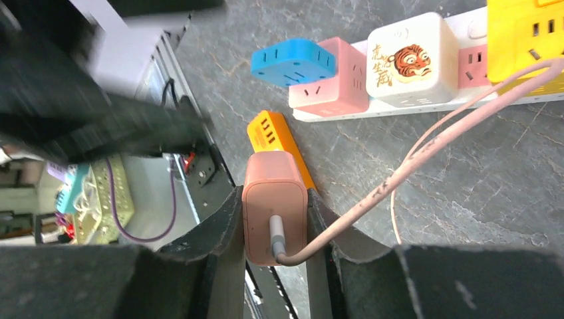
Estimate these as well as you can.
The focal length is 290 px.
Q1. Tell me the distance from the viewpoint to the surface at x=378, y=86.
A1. 9.0in

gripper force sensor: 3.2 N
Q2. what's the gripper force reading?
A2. 3.2 N

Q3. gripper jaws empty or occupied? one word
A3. Occupied

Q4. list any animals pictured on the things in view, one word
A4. Tiger

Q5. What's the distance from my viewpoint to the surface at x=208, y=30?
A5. 22.1in

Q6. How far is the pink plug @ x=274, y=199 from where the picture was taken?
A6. 4.7in

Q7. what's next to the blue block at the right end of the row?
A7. The blue block is at the left end of the row, not the right.

